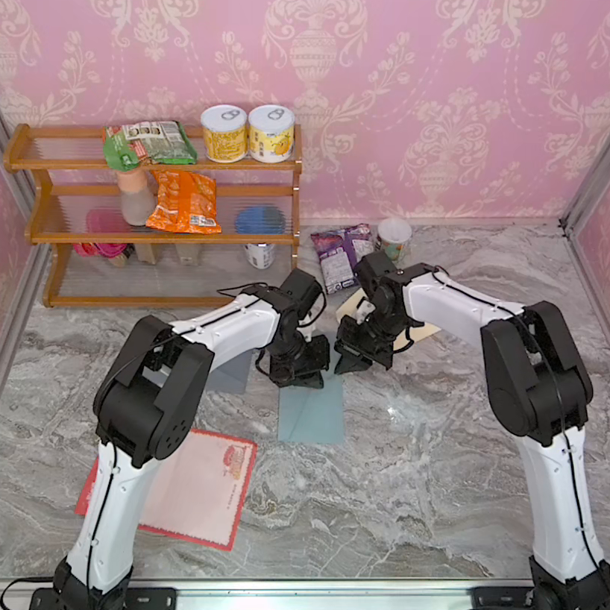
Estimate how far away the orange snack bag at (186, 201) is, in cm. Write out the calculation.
Physical size ≈ 11.7 cm
Edges: (154, 201), (218, 201)
Size in pixels = 218 - 154 = 64 px
Focal length ≈ 550 px
Distance from the camera = focal length · physical size / size in pixels = 550 · 11.7 / 64 = 100.5 cm
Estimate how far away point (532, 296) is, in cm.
110.6
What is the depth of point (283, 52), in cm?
95.5
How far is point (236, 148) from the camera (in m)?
0.900
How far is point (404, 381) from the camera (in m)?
0.985
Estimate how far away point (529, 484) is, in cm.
64.9
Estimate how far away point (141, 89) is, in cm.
101.1
